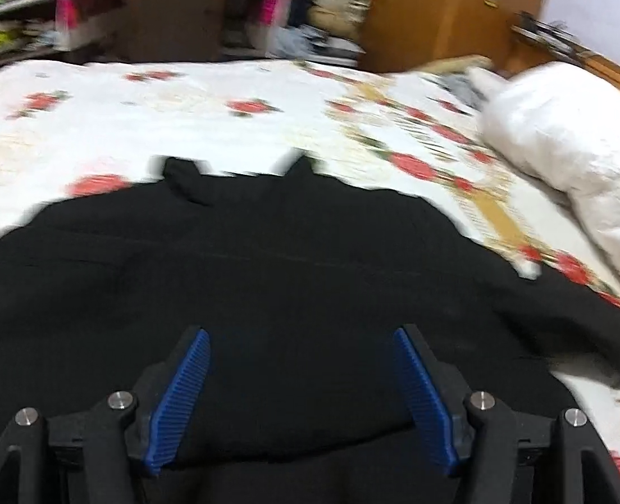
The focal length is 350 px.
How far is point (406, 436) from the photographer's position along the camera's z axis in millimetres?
211

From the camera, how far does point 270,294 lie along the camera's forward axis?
28.3 cm

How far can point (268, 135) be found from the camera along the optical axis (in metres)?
0.589

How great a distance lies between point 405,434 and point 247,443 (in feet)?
0.354

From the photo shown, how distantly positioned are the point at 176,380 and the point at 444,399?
0.070m

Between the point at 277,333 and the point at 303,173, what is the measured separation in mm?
213

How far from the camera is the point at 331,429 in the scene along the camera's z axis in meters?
0.210

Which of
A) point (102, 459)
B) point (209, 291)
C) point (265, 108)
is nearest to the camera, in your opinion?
point (102, 459)

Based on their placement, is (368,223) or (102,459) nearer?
(102,459)

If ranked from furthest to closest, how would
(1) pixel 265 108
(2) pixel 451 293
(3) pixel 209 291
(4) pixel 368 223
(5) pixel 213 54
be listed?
(5) pixel 213 54
(1) pixel 265 108
(4) pixel 368 223
(2) pixel 451 293
(3) pixel 209 291

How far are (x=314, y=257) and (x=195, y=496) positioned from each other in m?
0.233

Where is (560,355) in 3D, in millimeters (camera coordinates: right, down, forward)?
(314, 132, 334)

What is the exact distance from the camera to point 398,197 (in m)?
0.419

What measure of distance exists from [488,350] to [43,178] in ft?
1.955

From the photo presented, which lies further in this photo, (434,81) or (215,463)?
(434,81)

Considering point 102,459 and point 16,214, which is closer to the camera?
point 102,459

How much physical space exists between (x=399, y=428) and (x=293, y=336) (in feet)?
0.347

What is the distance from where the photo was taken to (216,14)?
1.191 meters

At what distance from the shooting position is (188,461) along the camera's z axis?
6.73 inches

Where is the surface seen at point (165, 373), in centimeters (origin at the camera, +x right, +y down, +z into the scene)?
(-4.0, 3.4, 8.6)

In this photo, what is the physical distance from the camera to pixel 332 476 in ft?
0.598

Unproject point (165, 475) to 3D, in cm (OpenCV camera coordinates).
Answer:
(-8.3, 13.2, 15.9)

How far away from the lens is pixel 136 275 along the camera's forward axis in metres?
0.258
